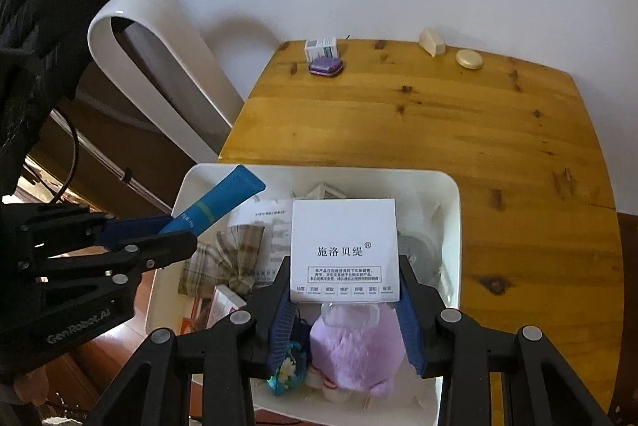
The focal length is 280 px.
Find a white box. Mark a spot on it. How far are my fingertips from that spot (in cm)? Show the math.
Where the fingertips would meet: at (349, 266), depth ~ 12.9 cm
White box: at (343, 250), depth ~ 10.5 cm
Ahead = object depth - fingertip depth = 10.5 - 12.9 = -2.4 cm
Right of the fingertips ~ -0.3 cm
Down from the fingertips ~ -1.3 cm
Total distance = sqrt(ahead**2 + right**2 + down**2) = sqrt((-2.4)**2 + (-0.3)**2 + (-1.3)**2) = 2.7 cm
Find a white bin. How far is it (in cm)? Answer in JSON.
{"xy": [449, 189], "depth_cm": 25.8}
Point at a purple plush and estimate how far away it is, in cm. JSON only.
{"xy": [354, 347], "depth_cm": 20.7}
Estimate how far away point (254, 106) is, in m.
0.46
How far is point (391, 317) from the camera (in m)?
0.23
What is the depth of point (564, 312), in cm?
24.1
